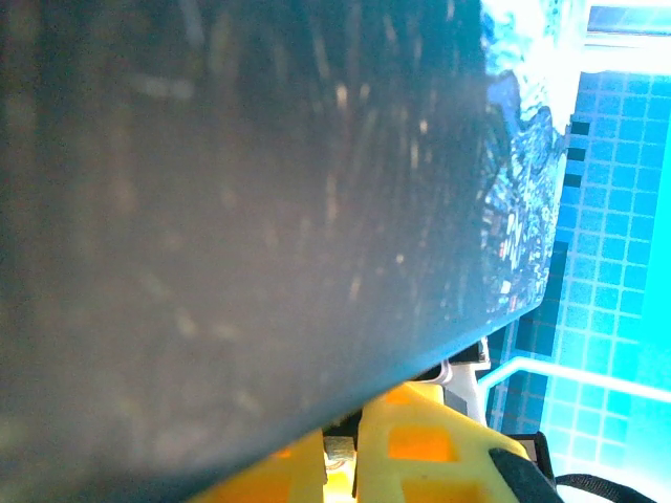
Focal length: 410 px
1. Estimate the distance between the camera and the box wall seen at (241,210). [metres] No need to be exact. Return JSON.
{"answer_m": 0.04}
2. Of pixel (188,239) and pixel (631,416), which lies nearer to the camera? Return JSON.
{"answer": "pixel (188,239)"}
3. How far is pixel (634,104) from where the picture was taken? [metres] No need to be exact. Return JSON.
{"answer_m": 0.63}
